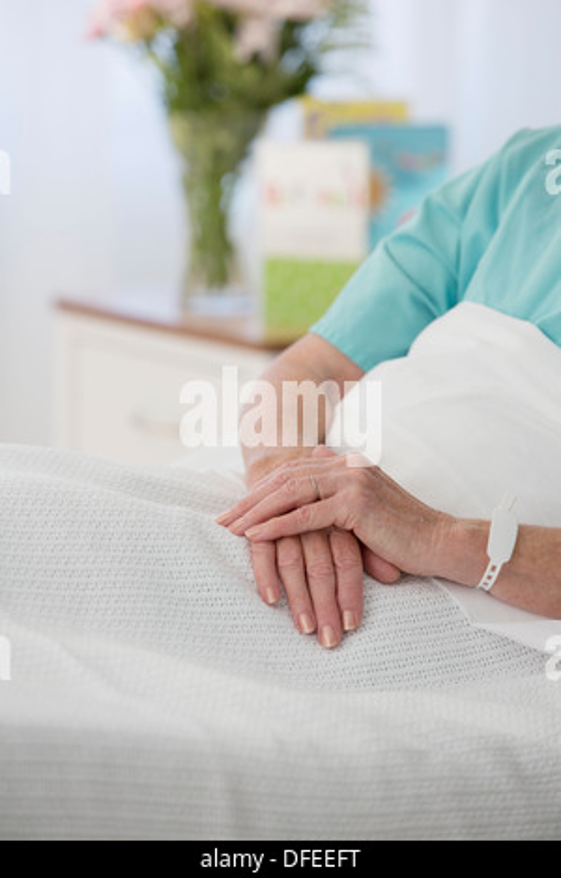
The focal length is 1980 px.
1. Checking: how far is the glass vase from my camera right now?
About 2.43 metres.
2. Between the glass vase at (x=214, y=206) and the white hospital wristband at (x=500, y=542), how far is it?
About 1.06 metres.
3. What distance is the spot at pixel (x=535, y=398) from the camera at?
About 1.55 metres.
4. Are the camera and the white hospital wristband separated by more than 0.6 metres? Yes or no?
Yes.
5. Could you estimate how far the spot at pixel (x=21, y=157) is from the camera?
About 2.86 metres.
